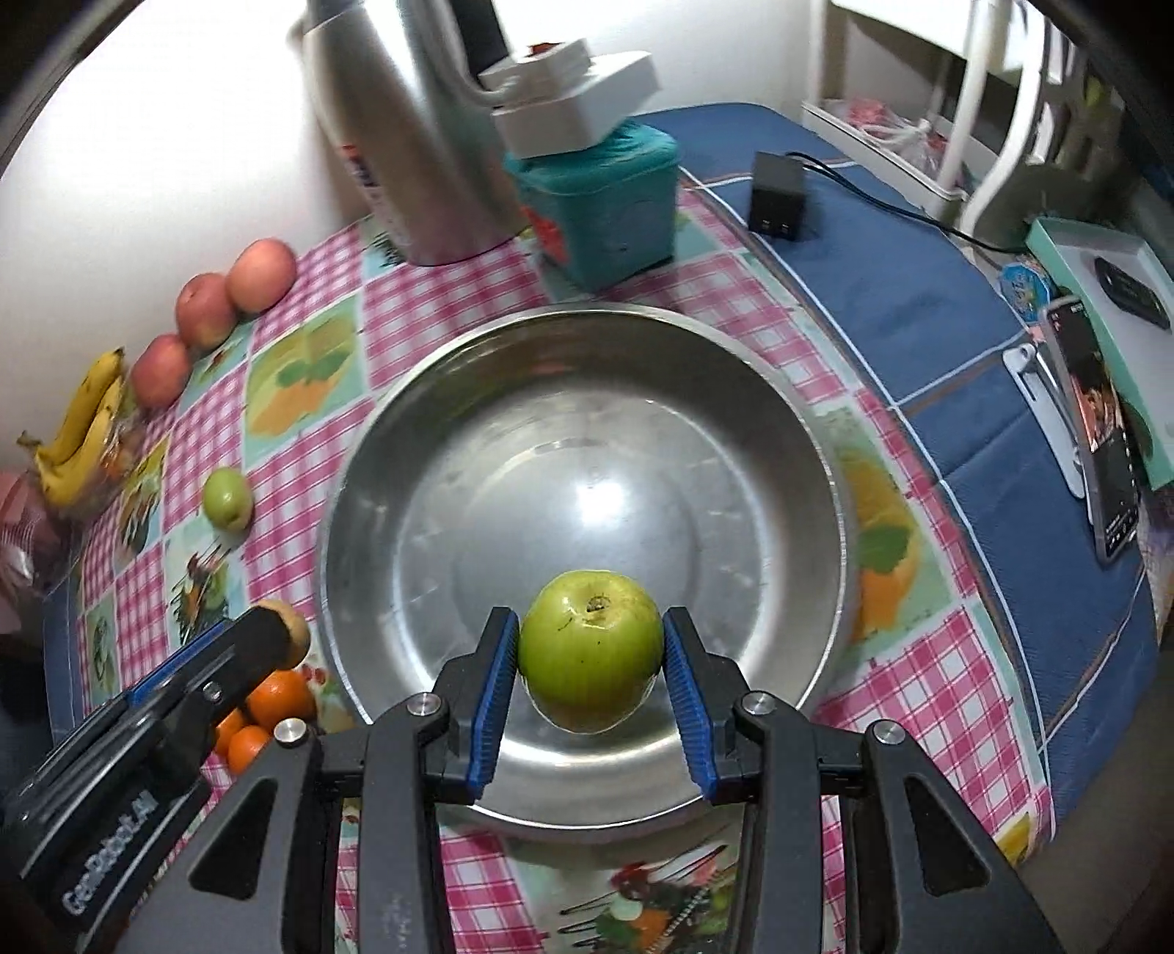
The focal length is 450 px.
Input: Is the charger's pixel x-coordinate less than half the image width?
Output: No
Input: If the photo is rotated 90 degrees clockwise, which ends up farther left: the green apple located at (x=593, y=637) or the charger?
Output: The green apple
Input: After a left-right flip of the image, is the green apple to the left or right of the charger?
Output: Right
